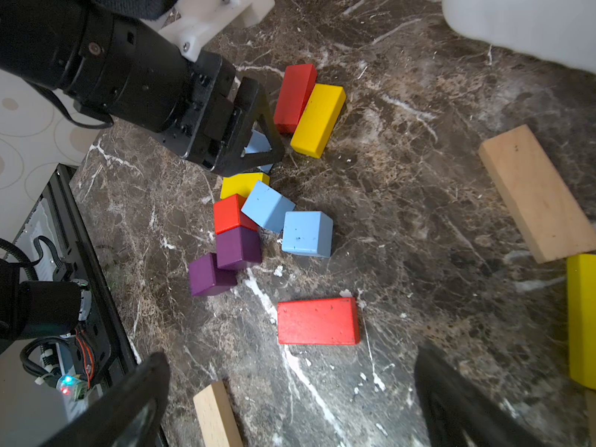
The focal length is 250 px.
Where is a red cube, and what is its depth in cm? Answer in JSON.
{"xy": [231, 213], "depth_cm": 22.6}
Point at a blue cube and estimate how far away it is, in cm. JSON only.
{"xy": [267, 210], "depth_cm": 20.8}
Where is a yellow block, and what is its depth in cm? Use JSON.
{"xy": [244, 182], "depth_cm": 24.8}
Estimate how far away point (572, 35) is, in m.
0.137
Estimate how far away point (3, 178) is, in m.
0.456
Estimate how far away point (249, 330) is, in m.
0.226
